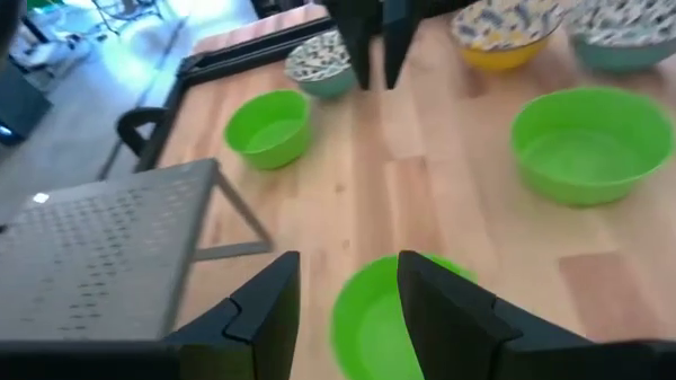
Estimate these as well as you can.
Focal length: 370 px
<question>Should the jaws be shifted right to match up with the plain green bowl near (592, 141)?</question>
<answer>Yes.</answer>
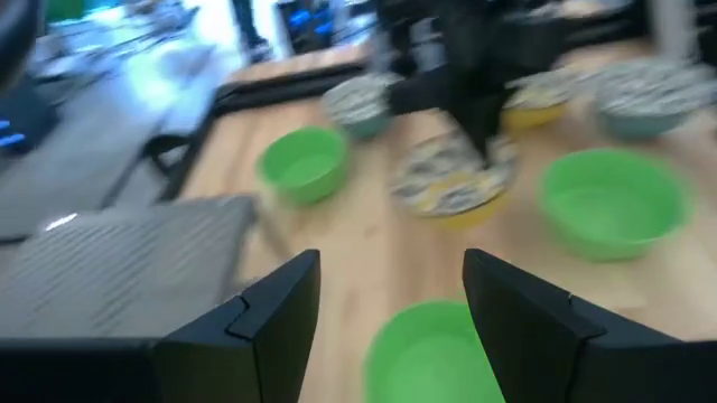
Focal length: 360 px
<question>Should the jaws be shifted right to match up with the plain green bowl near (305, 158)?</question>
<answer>No.</answer>
